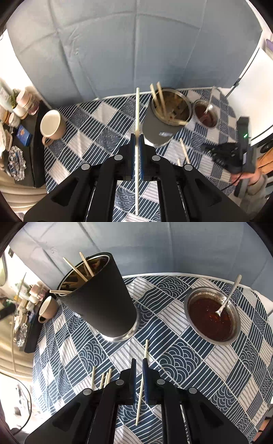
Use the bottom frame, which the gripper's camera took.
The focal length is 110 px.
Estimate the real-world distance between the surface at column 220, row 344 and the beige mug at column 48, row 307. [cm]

roughly 56.8 cm

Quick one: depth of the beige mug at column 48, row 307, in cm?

roughly 31.7 cm

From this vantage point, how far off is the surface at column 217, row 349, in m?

roughly 0.181 m

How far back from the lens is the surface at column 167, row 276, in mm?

roughly 284 mm

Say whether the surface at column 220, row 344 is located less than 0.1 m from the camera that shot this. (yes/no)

no

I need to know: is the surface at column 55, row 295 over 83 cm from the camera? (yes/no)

no

